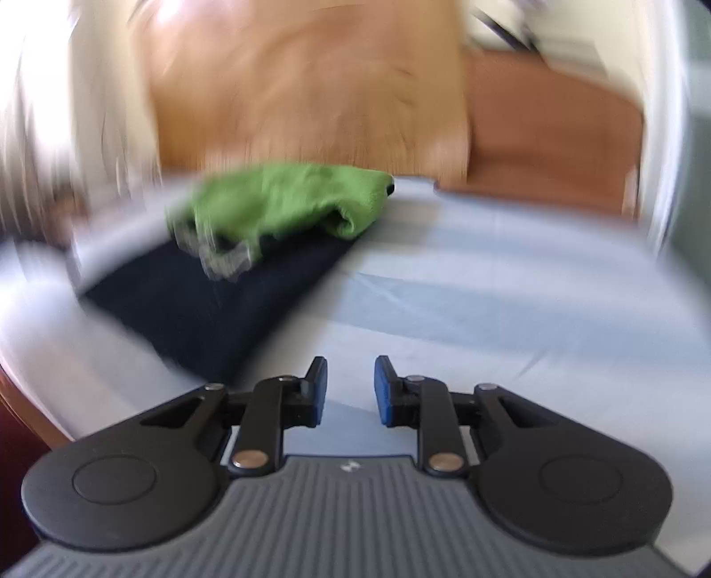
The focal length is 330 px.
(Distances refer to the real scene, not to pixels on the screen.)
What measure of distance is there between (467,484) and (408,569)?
0.075 feet

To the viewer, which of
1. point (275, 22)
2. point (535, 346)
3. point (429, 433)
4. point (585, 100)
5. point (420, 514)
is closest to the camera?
point (420, 514)

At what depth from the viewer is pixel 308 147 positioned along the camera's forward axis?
601 mm

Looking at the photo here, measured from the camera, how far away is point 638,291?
0.290 meters

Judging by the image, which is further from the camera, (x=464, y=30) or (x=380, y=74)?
(x=380, y=74)

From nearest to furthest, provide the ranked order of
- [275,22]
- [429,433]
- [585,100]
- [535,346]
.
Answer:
1. [429,433]
2. [535,346]
3. [585,100]
4. [275,22]

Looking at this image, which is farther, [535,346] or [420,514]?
[535,346]

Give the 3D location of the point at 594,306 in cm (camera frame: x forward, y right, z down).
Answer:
(28.0, 25.2, 0.9)

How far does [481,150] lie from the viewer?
49.1cm

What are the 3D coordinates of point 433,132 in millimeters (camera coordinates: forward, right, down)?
(503, 135, -281)

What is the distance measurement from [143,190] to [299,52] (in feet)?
1.568

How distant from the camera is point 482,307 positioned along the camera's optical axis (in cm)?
29.3

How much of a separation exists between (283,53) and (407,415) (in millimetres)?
652

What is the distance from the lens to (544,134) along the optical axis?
0.432 m

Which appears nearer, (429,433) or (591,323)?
(429,433)

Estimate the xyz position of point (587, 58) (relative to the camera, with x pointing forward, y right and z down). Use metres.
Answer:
(0.324, 0.373, -0.383)

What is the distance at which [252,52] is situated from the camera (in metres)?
0.502

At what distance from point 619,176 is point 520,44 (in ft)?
0.920

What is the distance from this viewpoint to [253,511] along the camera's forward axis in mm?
44

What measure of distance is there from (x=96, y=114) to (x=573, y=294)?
3.720ft

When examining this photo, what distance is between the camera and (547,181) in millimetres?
475

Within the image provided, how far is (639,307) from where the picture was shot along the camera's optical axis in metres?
0.268

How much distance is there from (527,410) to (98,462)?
4.02 inches
